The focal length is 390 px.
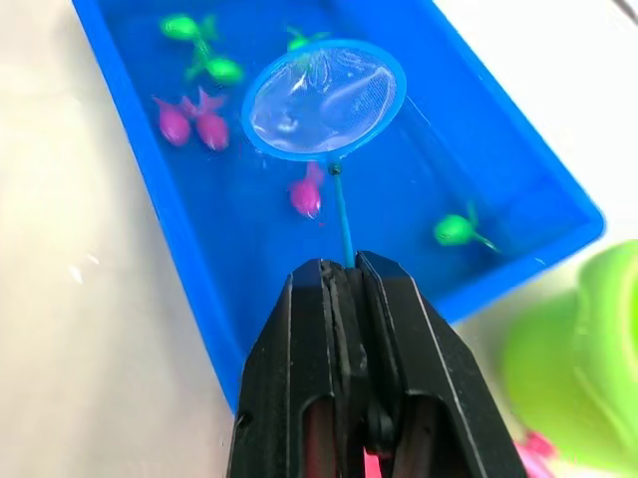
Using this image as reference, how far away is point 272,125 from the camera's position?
18.4 cm

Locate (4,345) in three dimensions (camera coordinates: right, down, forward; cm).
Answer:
(-15.0, 5.2, 18.3)

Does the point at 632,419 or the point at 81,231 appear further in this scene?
the point at 81,231

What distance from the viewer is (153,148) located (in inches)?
7.08

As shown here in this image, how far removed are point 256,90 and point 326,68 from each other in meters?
0.035

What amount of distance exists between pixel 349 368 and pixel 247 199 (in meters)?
0.172

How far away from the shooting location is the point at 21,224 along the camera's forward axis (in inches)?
8.12

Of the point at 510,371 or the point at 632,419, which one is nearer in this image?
the point at 632,419

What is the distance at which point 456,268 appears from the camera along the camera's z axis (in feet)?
0.739

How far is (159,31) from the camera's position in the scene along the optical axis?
25.2 cm

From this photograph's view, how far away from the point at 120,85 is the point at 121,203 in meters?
0.064

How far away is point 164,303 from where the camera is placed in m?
0.203

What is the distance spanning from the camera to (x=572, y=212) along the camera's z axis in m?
0.200

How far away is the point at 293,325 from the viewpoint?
6.6cm

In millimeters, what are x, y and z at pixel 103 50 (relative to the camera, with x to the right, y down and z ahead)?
(-110, -94, 196)
